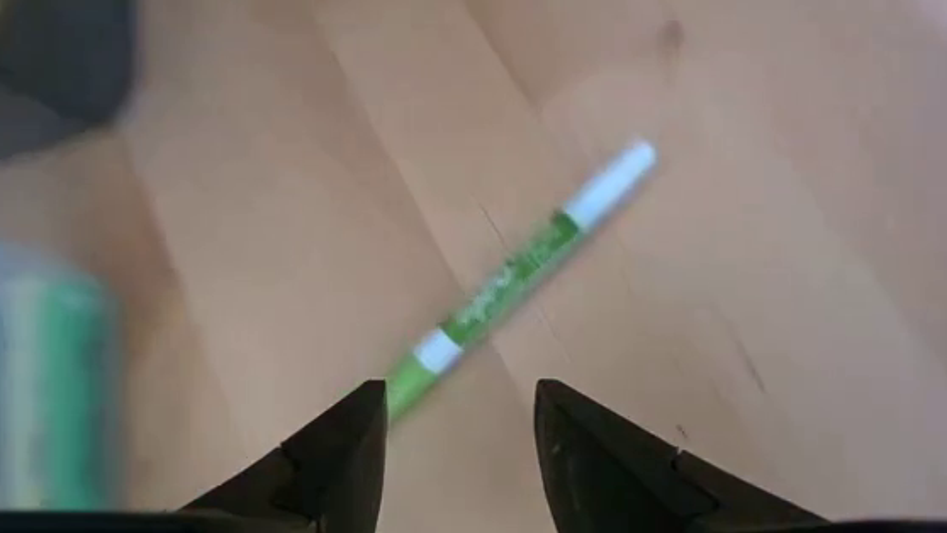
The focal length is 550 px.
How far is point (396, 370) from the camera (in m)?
0.180
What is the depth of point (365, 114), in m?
0.197
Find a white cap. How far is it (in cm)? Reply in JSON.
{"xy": [611, 185], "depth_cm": 16.4}
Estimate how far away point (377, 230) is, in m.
0.192
